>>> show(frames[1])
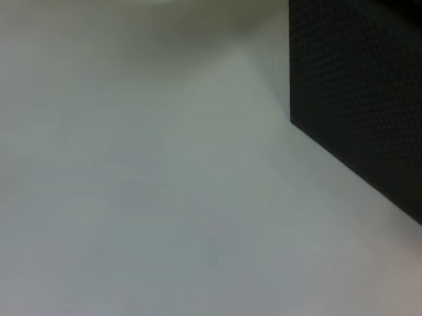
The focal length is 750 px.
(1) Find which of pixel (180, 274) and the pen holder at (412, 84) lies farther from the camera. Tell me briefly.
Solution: Pixel (180, 274), it's more distant.
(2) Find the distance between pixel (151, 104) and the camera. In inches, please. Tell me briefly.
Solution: Approximately 11.9 inches.
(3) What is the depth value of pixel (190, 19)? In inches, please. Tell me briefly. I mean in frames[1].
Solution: 12.4 inches.
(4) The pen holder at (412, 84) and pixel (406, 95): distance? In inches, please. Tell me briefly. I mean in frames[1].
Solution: I'd say 0.3 inches.
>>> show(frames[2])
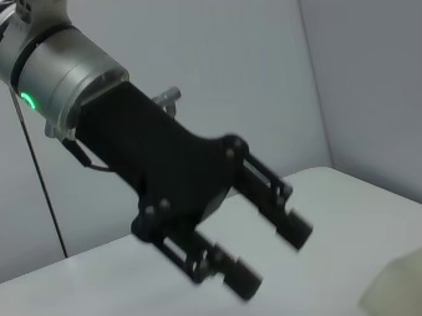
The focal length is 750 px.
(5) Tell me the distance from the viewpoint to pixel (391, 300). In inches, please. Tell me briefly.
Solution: About 21.1 inches.
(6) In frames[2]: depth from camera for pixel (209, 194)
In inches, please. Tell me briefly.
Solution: 16.5 inches or so.
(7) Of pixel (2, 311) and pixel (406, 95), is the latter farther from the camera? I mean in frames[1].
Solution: No
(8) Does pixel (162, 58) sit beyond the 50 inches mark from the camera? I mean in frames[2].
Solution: No
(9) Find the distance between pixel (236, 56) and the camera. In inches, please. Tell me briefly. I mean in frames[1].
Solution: 12.1 inches, roughly.
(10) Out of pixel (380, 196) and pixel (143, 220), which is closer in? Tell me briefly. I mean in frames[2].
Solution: Going with pixel (143, 220).
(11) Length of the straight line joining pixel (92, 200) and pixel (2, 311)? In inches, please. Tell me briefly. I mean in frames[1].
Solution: I get 2.0 inches.
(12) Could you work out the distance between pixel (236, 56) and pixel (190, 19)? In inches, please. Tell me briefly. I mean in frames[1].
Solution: 1.1 inches or so.
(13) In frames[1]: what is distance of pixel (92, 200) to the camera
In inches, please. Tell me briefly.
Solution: Close to 11.4 inches.
